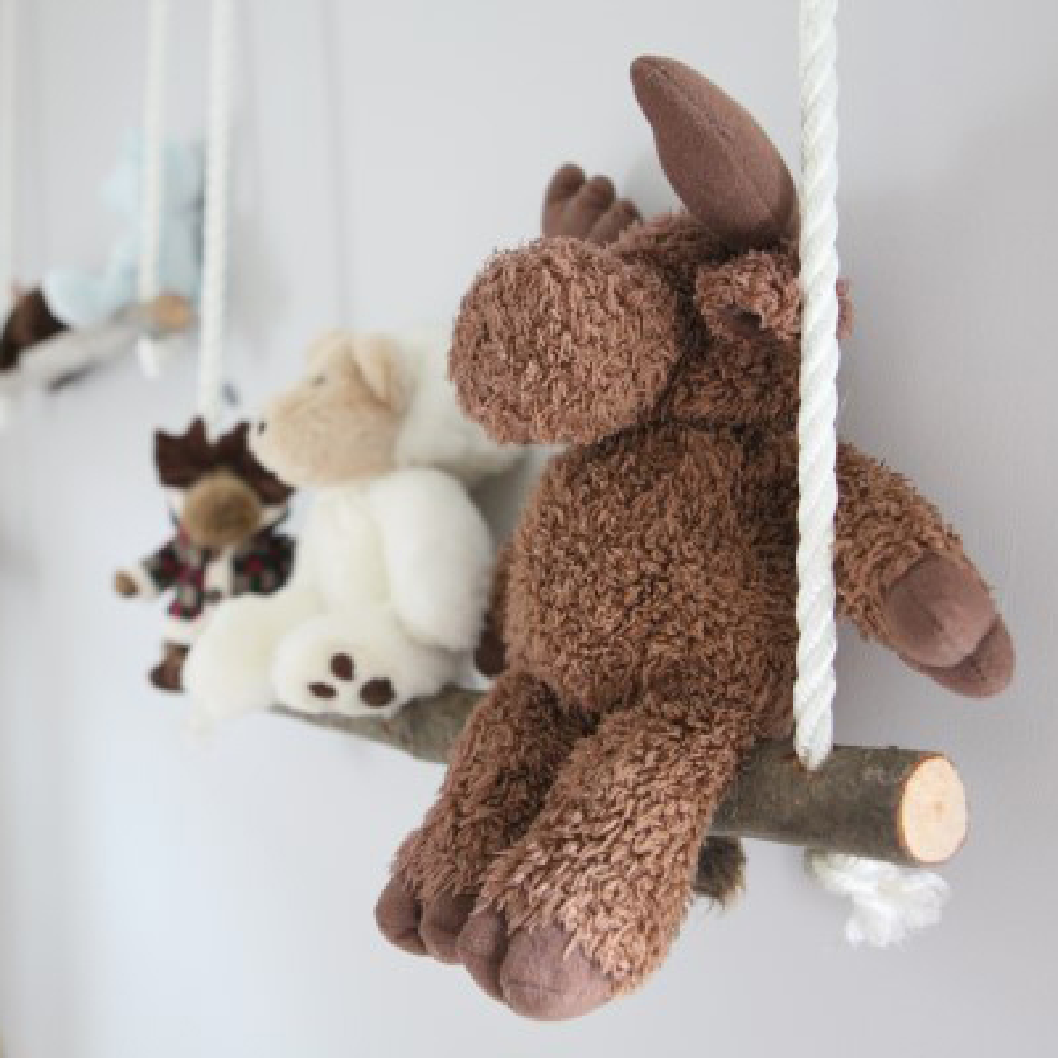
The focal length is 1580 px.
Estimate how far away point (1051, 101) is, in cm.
54.3
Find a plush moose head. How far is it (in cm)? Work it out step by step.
Pixel: (644, 286)
Opposite edges: (495, 435), (776, 154)
Apparent size = sqrt((776 - 495)^2 + (435 - 154)^2) = 397 px
Actual size: about 13.7 cm
Depth = focal length * actual size / apparent size = 1580 * 13.7 / 397 = 54.5 cm
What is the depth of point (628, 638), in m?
0.571
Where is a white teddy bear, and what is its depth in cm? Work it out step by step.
Pixel: (361, 540)
Opposite edges: (310, 710), (427, 334)
Apparent size = sqrt((427 - 310)^2 + (710 - 334)^2) = 394 px
Actual size: about 19.0 cm
Depth = focal length * actual size / apparent size = 1580 * 19.0 / 394 = 76.2 cm
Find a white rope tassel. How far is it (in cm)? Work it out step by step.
Pixel: (879, 895)
Opposite edges: (808, 868), (937, 919)
Apparent size = sqrt((937 - 808)^2 + (919 - 868)^2) = 139 px
Actual size: about 5.0 cm
Depth = focal length * actual size / apparent size = 1580 * 5.0 / 139 = 56.8 cm
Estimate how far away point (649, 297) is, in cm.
55.3
